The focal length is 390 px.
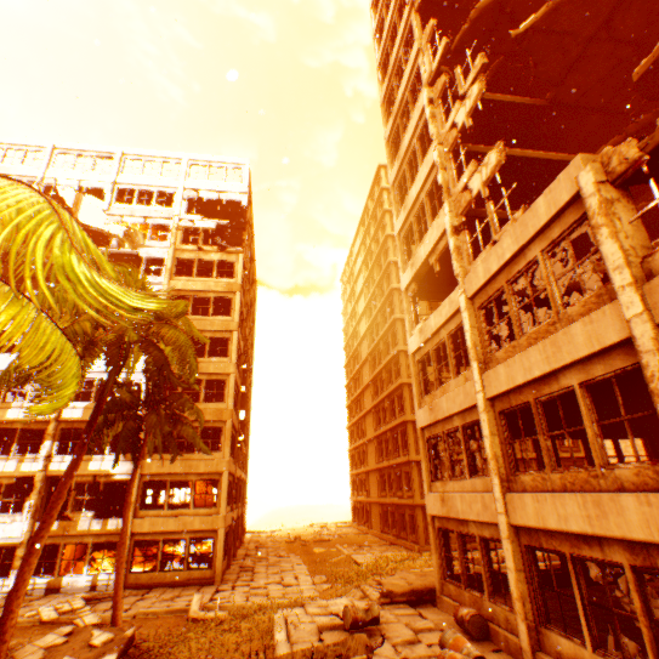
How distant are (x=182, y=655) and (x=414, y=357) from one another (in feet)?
38.8

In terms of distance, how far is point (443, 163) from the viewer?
44.8 ft

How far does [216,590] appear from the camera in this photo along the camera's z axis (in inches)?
772

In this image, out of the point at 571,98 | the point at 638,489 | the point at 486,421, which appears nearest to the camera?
the point at 638,489

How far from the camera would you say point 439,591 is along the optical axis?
12960 mm

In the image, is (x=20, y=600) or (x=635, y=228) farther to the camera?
(x=20, y=600)

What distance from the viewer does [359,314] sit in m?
48.7

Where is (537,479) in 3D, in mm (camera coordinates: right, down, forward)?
(4553, 3291, 8565)

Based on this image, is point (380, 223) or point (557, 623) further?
point (380, 223)

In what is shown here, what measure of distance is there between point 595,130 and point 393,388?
23069 mm

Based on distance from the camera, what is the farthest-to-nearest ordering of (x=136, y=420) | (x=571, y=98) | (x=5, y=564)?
(x=5, y=564) > (x=571, y=98) > (x=136, y=420)

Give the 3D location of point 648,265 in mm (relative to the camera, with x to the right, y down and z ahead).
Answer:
(5036, -1020, 6138)

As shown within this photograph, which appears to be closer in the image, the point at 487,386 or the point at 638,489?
the point at 638,489

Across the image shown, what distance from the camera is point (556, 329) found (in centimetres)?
809

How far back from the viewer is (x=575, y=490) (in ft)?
24.5

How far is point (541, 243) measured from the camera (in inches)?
338

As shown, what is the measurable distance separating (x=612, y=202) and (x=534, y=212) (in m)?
1.97

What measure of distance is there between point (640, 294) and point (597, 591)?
11.9m

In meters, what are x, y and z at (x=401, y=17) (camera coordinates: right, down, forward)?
(3.64, -15.83, 19.57)

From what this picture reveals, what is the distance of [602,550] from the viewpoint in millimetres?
6860

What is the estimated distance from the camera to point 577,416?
50.1 ft

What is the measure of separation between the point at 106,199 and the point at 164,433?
76.2 ft

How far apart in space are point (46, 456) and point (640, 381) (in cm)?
2736
